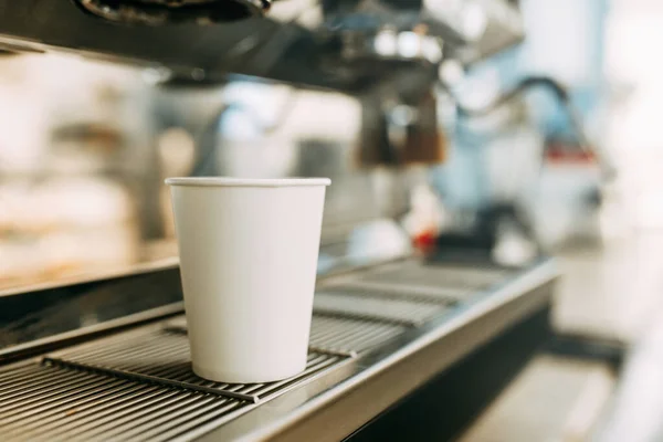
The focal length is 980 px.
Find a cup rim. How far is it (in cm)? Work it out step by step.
Pixel: (244, 181)
Edges: (165, 181), (330, 183)
Apparent size = sqrt((330 - 165)^2 + (183 - 181)^2) = 165 px
Real size ≈ 7.8 cm
Distance = focal length * real size / apparent size = 980 * 7.8 / 165 = 46.3 cm
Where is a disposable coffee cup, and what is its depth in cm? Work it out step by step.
Pixel: (248, 273)
Edges: (248, 180), (250, 381)
Apparent size = sqrt((250 - 248)^2 + (381 - 180)^2) = 201 px
Real size ≈ 9.7 cm
Distance = focal length * real size / apparent size = 980 * 9.7 / 201 = 47.3 cm
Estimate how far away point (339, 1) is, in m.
0.664
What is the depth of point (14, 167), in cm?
55.7
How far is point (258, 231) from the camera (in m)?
0.466
